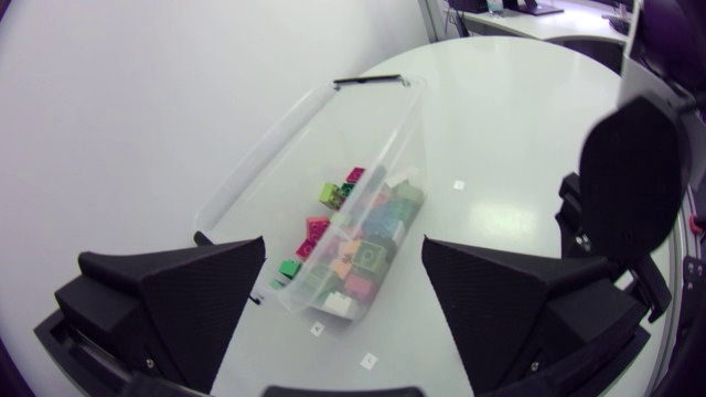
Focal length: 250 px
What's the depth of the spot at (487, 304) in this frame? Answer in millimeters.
52 millimeters
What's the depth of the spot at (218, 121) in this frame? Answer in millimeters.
516 millimeters
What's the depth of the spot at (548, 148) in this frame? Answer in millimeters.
323 millimeters
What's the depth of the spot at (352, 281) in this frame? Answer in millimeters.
232 millimeters
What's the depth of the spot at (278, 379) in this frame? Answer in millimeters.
248 millimeters
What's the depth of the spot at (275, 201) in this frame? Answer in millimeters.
330 millimeters
